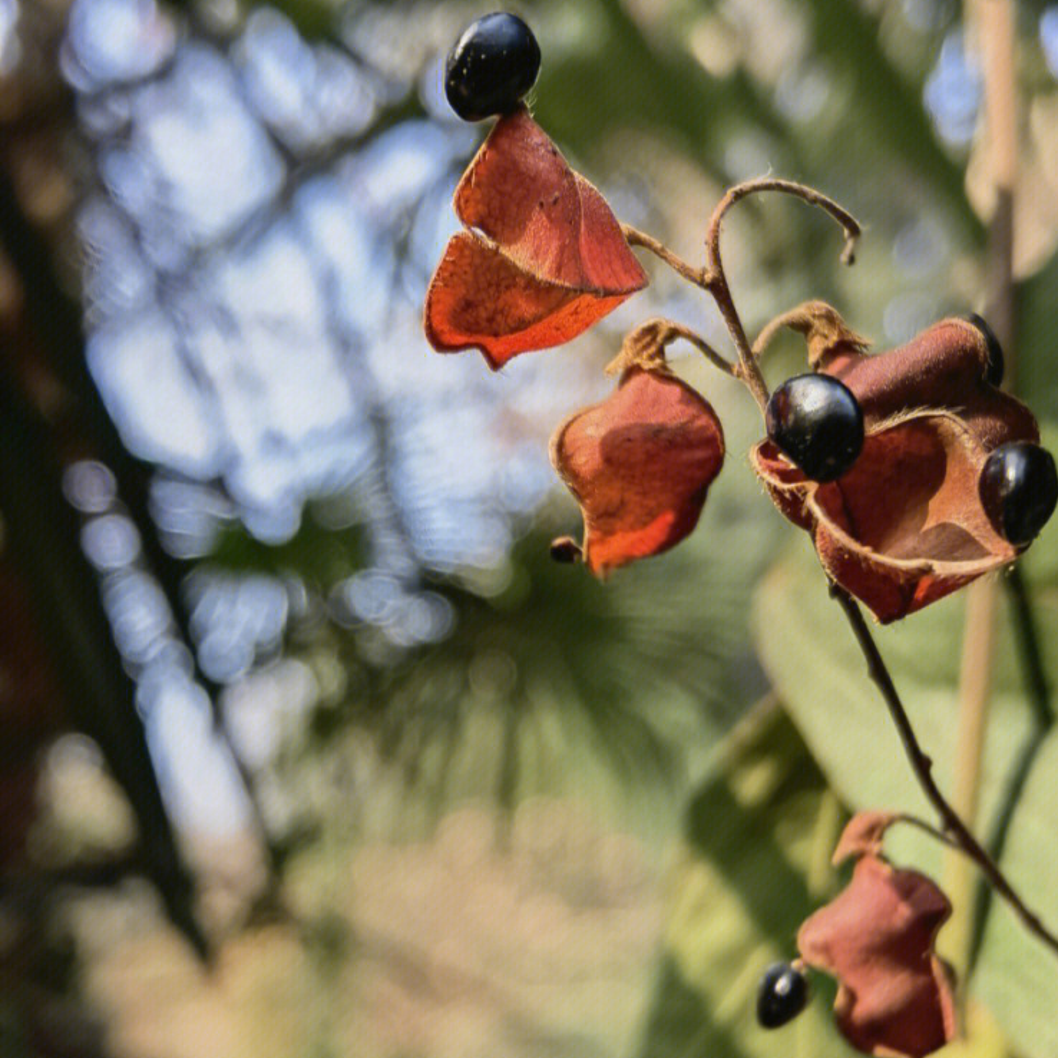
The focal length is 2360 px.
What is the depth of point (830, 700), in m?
0.167
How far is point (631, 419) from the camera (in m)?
0.119
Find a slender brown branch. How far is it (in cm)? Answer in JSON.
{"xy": [984, 856], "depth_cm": 12.2}
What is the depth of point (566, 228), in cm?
10.7
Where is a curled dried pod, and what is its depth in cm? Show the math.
Location: (909, 469)
Edge pixels: (870, 611), (954, 316)
Apparent size = sqrt((954 - 870)^2 + (611 - 316)^2) = 307 px
Actual size: about 1.4 cm
Distance from the camera = focal length * actual size / apparent size = 2360 * 1.4 / 307 = 10.8 cm
